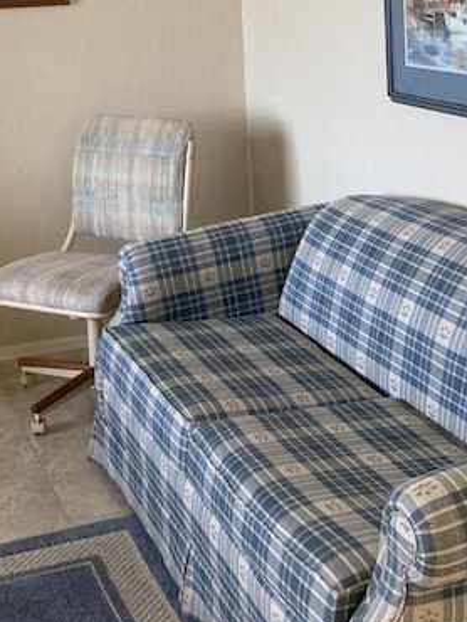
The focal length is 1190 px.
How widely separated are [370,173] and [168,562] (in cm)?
142

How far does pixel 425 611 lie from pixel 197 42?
9.88 feet

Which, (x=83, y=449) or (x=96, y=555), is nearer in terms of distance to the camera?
(x=96, y=555)

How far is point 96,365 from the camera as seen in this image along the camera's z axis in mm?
3512

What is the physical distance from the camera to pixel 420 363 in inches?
112

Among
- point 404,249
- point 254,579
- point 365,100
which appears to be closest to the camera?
point 254,579

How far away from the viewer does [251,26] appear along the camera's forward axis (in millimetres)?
4491

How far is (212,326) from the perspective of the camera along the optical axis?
3386 mm

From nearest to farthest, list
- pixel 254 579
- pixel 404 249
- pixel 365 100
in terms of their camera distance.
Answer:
1. pixel 254 579
2. pixel 404 249
3. pixel 365 100

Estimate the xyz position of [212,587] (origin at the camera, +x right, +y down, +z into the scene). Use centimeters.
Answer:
(-4, 59, 264)

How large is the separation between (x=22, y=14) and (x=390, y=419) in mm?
2271

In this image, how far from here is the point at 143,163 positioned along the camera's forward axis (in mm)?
4120

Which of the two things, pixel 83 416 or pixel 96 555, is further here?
pixel 83 416

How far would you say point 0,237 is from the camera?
4.45 m

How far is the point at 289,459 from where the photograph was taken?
256cm

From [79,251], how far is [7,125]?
535 millimetres

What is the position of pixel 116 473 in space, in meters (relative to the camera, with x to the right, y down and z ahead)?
(-0.32, 0.45, 3.39)

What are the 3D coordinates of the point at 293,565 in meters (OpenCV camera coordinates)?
(0.11, 0.46, 2.20)

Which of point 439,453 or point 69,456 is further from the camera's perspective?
point 69,456

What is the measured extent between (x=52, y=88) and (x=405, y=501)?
9.39 feet

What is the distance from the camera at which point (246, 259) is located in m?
3.51

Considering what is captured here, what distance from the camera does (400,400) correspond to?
9.55 ft

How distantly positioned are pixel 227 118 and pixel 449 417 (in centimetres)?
222
